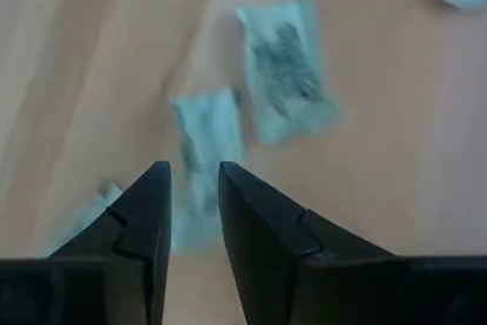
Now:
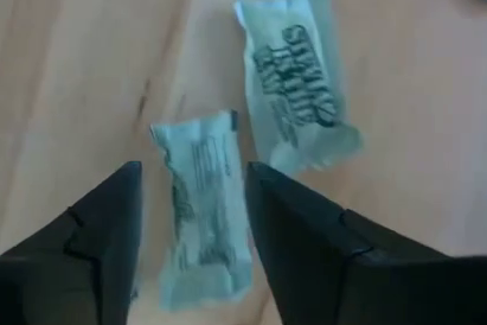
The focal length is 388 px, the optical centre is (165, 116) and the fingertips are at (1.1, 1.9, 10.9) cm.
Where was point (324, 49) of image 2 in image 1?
[308, 42]
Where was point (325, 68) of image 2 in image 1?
[309, 54]
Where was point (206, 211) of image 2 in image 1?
[211, 167]
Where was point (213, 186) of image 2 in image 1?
[216, 146]
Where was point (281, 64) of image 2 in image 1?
[274, 53]
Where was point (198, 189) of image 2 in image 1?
[204, 148]
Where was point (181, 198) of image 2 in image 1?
[191, 156]
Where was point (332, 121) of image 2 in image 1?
[314, 96]
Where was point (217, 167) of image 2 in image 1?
[220, 132]
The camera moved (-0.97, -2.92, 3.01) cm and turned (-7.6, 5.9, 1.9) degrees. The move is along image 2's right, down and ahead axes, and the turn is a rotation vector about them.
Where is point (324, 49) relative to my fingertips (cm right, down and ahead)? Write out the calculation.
Match in image 1: (308, 42)
Lens distortion: small
Corrected for the turn = (308, 42) rotated by (7.6, -5.9, -1.9) degrees = (265, -14)
Parallax in y = -14 - 49 = -63 px
Pixels from centre = -14 - 116 = -130 px
Depth = (focal length · move down - pixels from centre · move ahead) / parallax = (388 · (-2.92) - (-130) · 3.01) / (-63) = (-1132.96 - (-391.3)) / (-63) = -741.66 / (-63) = 11.8 cm
Right of the camera = (x - centre x) · depth / focal length = (324 - 165) · 11.8 / 388 = 4.8 cm
Down from the camera = (y - centre y) · depth / focal length = (49 - 116) · 11.8 / 388 = -2.0 cm
From the fingertips = (right, down, depth) - fingertips = (4.8, -2.0, 11.8) - (1.1, 1.9, 10.9) = (3.7, -3.9, 0.9) cm
Would closing now pinch that exact spot? no
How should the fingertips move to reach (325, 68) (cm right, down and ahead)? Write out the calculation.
Match in image 1: (309, 54)
Lens distortion: small
Corrected for the turn = (309, 54) rotated by (7.6, -5.9, -1.9) degrees = (266, -1)
Parallax in y = -1 - 68 = -69 px
Pixels from centre = -1 - 116 = -117 px
Depth = (focal length · move down - pixels from centre · move ahead) / parallax = (388 · (-2.92) - (-117) · 3.01) / (-69) = (-1132.96 - (-352.17)) / (-69) = -780.79 / (-69) = 11.3 cm
Right of the camera = (x - centre x) · depth / focal length = (325 - 165) · 11.3 / 388 = 4.7 cm
Down from the camera = (y - centre y) · depth / focal length = (68 - 116) · 11.3 / 388 = -1.4 cm
From the fingertips = (right, down, depth) - fingertips = (4.7, -1.4, 11.3) - (1.1, 1.9, 10.9) = (3.6, -3.3, 0.4) cm
Would closing now pinch that exact spot? no
